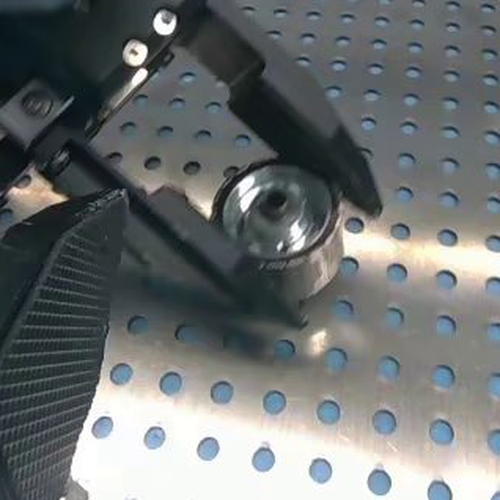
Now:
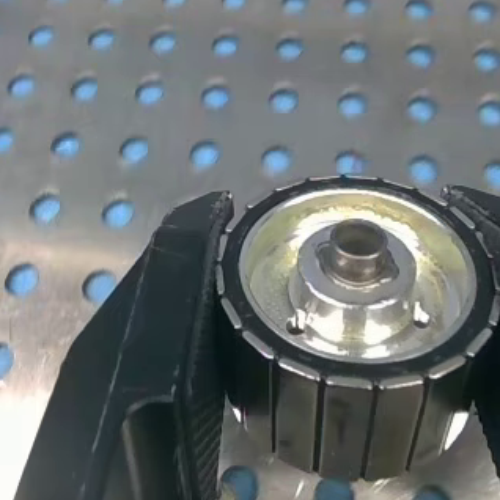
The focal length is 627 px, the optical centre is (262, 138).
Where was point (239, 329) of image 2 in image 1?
on the gripper
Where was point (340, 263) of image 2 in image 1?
moved
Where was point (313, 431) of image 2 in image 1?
on the gripper
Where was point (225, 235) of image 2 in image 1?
on the gripper
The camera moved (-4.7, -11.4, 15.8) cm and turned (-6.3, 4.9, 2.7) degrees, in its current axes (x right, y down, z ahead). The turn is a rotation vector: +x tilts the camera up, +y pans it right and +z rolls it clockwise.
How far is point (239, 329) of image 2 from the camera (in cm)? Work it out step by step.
In image 1: it moves with the camera, so can't triangulate
Estimated depth ≈ 7.2 cm
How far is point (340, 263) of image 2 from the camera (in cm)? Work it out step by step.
In image 1: it moved, so can't triangulate
Estimated depth ≈ 7.4 cm
